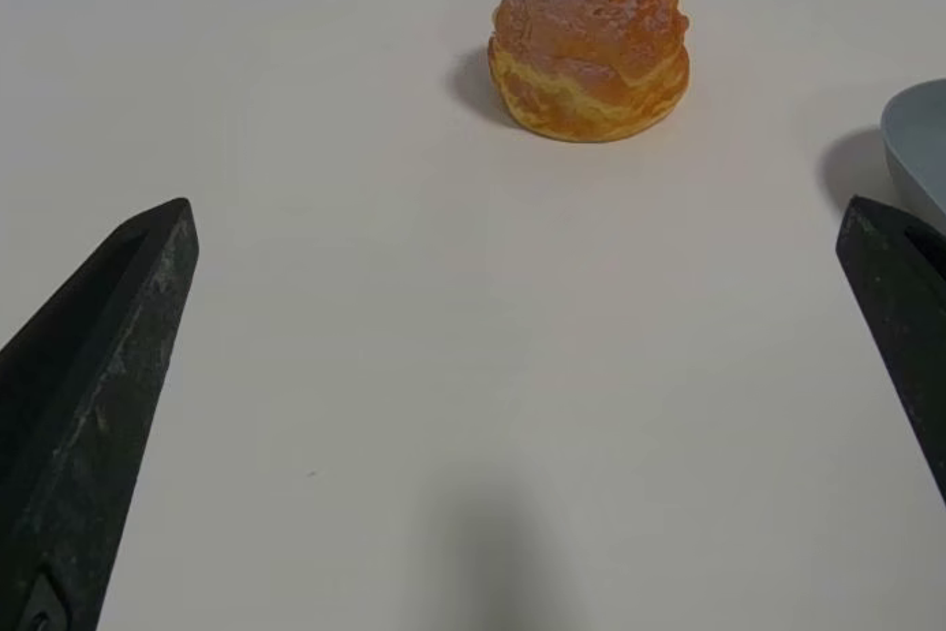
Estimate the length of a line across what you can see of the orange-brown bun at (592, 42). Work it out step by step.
True span ~ 7.0 cm
Edge pixels: (489, 42), (683, 42)
Apparent span = 683 - 489 = 194 px
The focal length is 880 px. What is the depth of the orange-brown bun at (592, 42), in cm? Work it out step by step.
Depth = focal length * true span / apparent span = 880 * 7.0 / 194 = 31.8 cm
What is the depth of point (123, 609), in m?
0.202
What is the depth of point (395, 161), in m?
0.328
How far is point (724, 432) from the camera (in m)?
0.233
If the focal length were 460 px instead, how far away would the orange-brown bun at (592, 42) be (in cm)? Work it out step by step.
Depth = focal length * true span / apparent span = 460 * 7.0 / 194 = 16.6 cm
